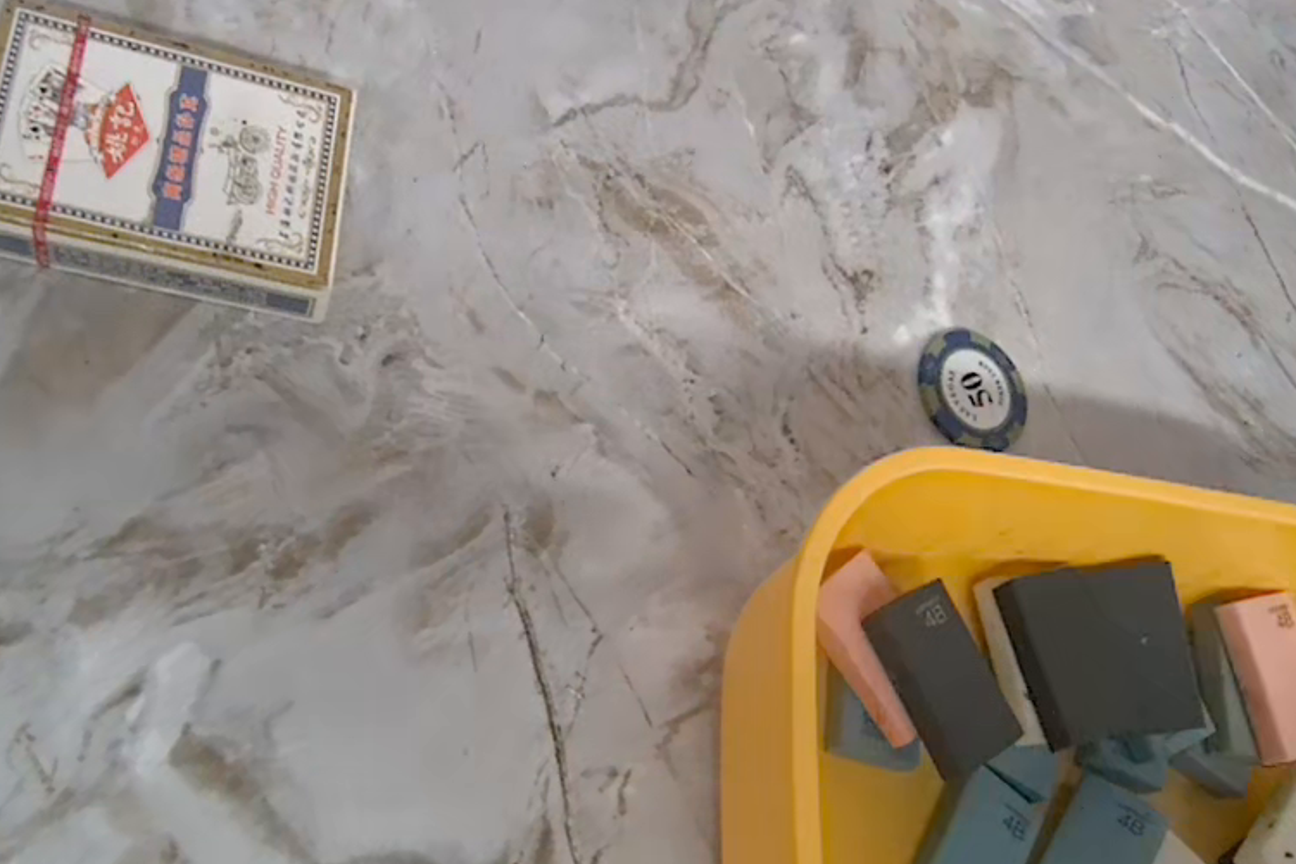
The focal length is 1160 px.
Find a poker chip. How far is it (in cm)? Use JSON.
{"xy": [970, 383], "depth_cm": 37.5}
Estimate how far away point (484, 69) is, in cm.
35.5
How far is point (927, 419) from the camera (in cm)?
36.9
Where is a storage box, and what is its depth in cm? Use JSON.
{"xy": [188, 190], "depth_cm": 29.1}
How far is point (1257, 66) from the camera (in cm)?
48.2
